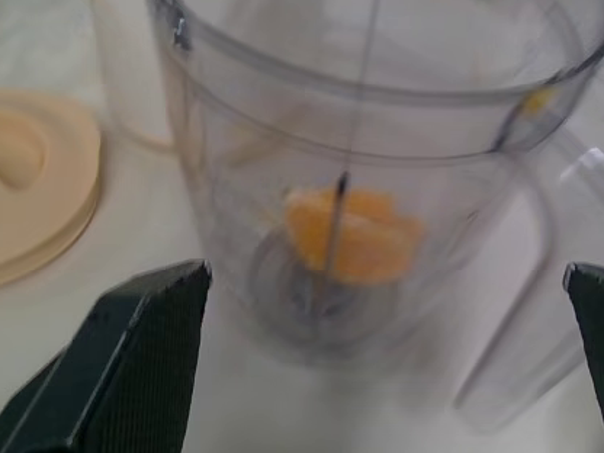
- measured depth of pixel (9, 230): 28.5 cm
- range to pixel (382, 368): 26.9 cm
- pixel (12, 260) distance from lens: 28.4 cm
- camera-to-pixel (92, 240) distance: 30.6 cm
- pixel (135, 439) depth value: 6.7 cm
- distance from pixel (135, 439) to pixel (12, 260): 24.9 cm
